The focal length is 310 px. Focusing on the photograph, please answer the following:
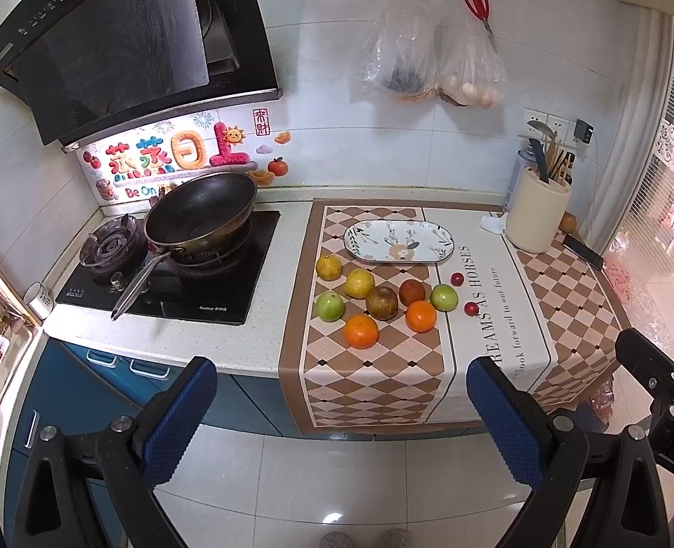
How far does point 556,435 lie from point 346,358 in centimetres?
50.7

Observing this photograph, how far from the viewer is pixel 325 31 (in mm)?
559

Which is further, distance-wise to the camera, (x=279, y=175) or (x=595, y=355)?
(x=279, y=175)

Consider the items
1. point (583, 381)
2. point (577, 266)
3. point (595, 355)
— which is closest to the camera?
point (595, 355)

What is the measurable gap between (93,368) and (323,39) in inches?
47.83

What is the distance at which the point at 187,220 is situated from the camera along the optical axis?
29.94 inches

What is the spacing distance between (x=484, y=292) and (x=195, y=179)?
32.27 inches

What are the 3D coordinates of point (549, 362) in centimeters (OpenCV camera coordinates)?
(44.4, 18.7, 50.6)

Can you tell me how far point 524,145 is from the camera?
72.8 centimetres

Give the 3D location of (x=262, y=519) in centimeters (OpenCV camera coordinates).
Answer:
(-29.8, 96.9, 88.3)

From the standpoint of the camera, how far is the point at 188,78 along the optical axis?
1.491ft

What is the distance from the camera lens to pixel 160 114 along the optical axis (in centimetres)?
61.9

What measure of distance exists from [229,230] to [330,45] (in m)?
0.509

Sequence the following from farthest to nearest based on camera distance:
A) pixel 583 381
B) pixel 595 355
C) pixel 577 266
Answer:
pixel 577 266
pixel 583 381
pixel 595 355

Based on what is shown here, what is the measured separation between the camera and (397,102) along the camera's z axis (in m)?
0.693

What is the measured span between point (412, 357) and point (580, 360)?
41.0 centimetres

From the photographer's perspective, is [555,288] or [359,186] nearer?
[555,288]

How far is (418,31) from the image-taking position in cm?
47.3

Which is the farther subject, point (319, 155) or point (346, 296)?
point (319, 155)

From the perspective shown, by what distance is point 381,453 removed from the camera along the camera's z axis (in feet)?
3.531

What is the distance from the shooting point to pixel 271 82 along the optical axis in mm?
590

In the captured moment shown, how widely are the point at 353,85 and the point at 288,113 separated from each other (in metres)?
0.191

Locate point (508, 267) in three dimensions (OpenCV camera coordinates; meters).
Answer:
(0.440, -0.015, 0.694)
